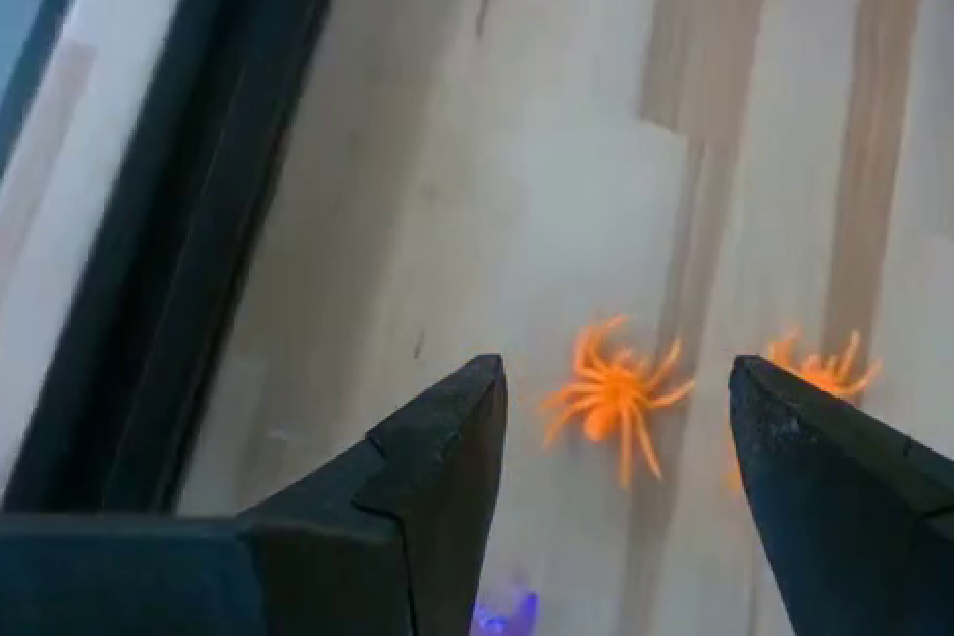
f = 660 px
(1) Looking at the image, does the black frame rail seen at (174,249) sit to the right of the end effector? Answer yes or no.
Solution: No.
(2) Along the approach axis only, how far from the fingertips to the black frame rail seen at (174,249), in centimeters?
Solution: Approx. 1.0 cm.
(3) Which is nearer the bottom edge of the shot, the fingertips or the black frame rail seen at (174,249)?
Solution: The fingertips.
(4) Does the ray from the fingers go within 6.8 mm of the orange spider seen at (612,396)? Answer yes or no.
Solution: No.
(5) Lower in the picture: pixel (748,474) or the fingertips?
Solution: Pixel (748,474).
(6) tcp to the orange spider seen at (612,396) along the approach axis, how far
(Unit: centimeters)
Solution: Approx. 2.7 cm.
